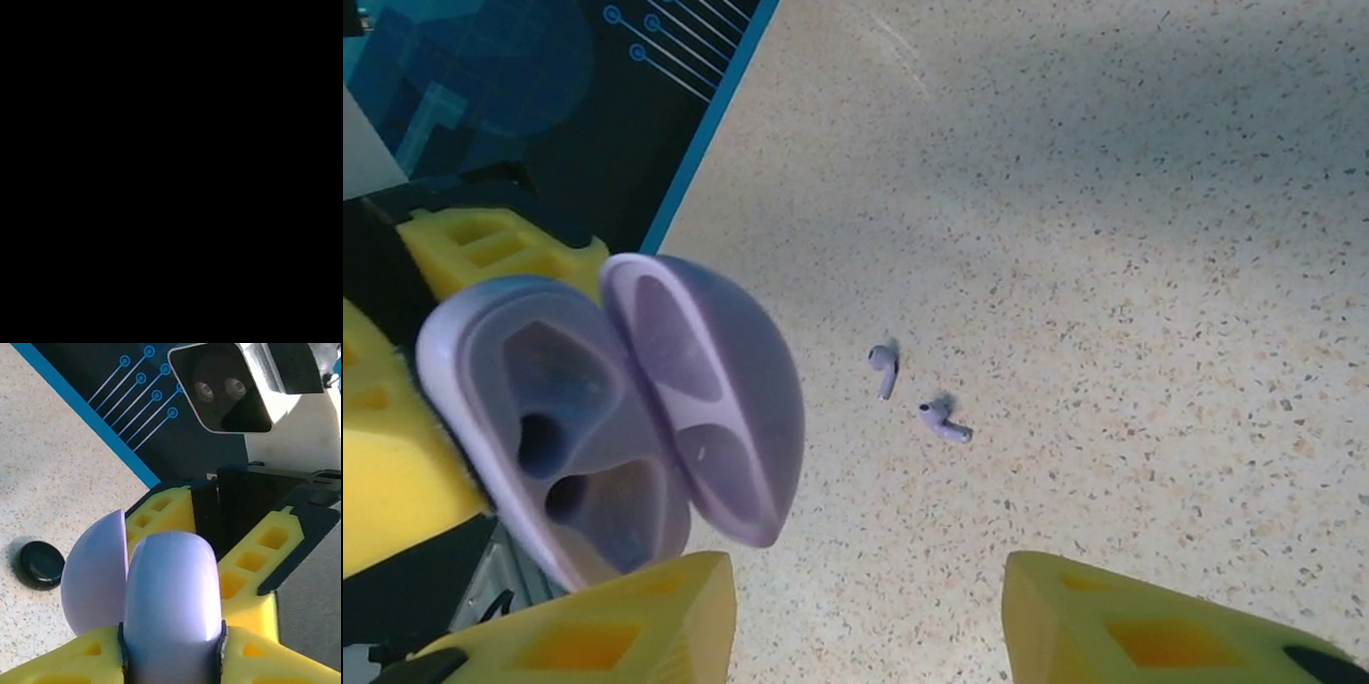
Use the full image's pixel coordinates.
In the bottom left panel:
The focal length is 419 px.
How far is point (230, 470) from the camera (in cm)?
18.6
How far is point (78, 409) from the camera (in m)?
0.67
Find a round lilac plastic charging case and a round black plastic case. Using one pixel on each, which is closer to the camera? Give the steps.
Round lilac plastic charging case: at (168, 598), depth ≈ 7.8 cm
Round black plastic case: at (41, 563), depth ≈ 37.7 cm
Compare the depths: 7.8 < 37.7
Closer to the camera: round lilac plastic charging case
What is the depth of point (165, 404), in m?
0.66
